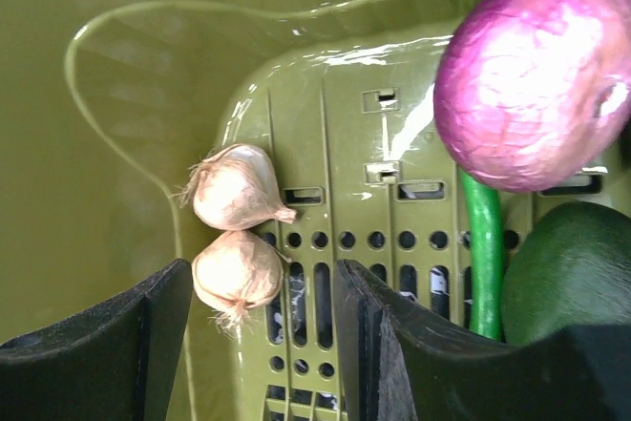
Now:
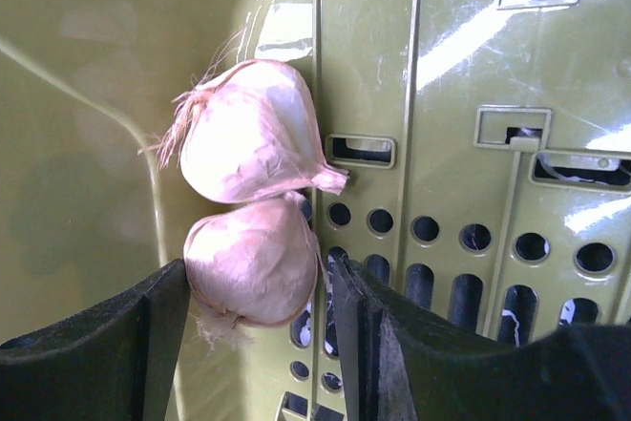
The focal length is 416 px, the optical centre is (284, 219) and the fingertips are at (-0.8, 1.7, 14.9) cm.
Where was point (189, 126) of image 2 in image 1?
[198, 183]
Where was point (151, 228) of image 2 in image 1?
[172, 252]
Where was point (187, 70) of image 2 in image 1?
[193, 153]
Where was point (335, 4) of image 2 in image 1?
[280, 114]
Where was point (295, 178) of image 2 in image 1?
[265, 212]
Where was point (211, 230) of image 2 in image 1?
[215, 246]
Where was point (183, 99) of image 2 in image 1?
[195, 167]
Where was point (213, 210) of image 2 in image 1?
[212, 240]
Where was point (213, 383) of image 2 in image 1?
[207, 384]
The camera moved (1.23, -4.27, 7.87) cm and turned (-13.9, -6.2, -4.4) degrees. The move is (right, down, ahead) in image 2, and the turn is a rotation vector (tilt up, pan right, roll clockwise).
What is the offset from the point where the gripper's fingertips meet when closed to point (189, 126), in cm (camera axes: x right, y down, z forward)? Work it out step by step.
Same point in image 1: (198, 183)
Lens distortion: small
Corrected for the turn = (198, 183) rotated by (13.9, 6.2, 4.4) degrees = (248, 73)
Parallax in x = 248 - 189 = 59 px
Pixels from centre = 248 - 284 = -36 px
Depth = (focal length * move right - pixels from centre * move ahead) / parallax = (416 * 1.23 - (-36) * 7.87) / 59 = (511.68 - (-283.32)) / 59 = 795 / 59 = 13.5 cm
Right of the camera = (x - centre x) * depth / focal length = (189 - 284) * 13.5 / 416 = -3.1 cm
Down from the camera = (y - centre y) * depth / focal length = (126 - 219) * 13.5 / 416 = -3.0 cm
Offset = (right, down, depth) - fingertips = (-3.1, -3.0, 13.5) - (-0.8, 1.7, 14.9) = (-2.3, -4.7, -1.4) cm
Between the fingers? no
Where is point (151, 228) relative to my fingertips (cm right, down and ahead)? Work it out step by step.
Same point in image 1: (172, 252)
Lens distortion: small
Corrected for the turn = (172, 252) rotated by (13.9, 6.2, 4.4) degrees = (220, 144)
Parallax in y = 144 - 228 = -84 px
Pixels from centre = 144 - 219 = -75 px
Depth = (focal length * move down - pixels from centre * move ahead) / parallax = (416 * (-4.27) - (-75) * 7.87) / (-84) = (-1776.32 - (-590.25)) / (-84) = -1186.07 / (-84) = 14.1 cm
Right of the camera = (x - centre x) * depth / focal length = (151 - 284) * 14.1 / 416 = -4.5 cm
Down from the camera = (y - centre y) * depth / focal length = (228 - 219) * 14.1 / 416 = 0.3 cm
Offset = (right, down, depth) - fingertips = (-4.5, 0.3, 14.1) - (-0.8, 1.7, 14.9) = (-3.7, -1.4, -0.8) cm
Between the fingers? maybe
